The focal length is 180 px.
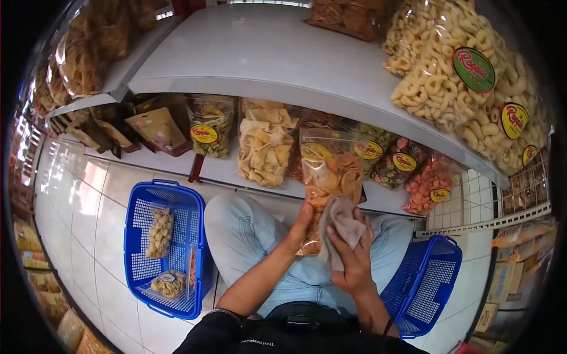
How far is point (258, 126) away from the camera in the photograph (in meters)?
0.448

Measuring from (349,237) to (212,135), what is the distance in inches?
17.81

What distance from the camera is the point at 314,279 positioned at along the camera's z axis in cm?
48.1

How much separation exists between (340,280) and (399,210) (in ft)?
1.490

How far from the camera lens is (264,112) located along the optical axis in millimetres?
465

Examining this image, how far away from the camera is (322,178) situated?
28.3 cm

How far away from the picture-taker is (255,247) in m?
0.394

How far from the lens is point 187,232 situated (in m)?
0.607

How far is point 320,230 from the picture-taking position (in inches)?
10.59

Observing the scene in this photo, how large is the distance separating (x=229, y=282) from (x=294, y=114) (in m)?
0.492

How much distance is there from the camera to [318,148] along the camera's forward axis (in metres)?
0.492

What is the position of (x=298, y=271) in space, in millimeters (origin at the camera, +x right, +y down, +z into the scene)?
(35, 271, 467)

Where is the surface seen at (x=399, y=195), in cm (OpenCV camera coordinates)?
(43.7, 7.3, 60.2)

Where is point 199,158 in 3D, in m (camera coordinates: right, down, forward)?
(-0.304, -0.061, 0.585)

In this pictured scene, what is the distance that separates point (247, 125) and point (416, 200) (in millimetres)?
619

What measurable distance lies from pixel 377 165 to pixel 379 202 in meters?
0.134

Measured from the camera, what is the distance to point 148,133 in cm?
45.5
